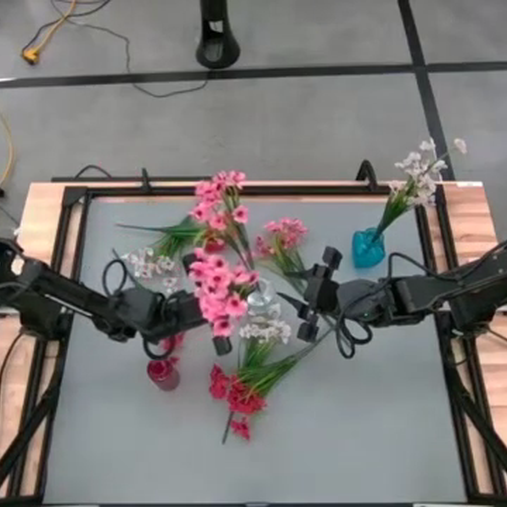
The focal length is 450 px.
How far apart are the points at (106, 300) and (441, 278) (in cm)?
56.7
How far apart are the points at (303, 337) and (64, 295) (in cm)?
41.6
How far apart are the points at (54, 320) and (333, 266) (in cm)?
57.2
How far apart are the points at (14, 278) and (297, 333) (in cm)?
50.6
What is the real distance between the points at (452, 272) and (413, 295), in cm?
7.2
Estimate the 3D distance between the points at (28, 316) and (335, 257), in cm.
60.3
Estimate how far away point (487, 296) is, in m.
0.850
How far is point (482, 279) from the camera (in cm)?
70.1
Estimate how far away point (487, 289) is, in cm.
84.9
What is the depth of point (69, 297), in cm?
72.3
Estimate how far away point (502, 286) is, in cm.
81.5
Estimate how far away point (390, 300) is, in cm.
75.7
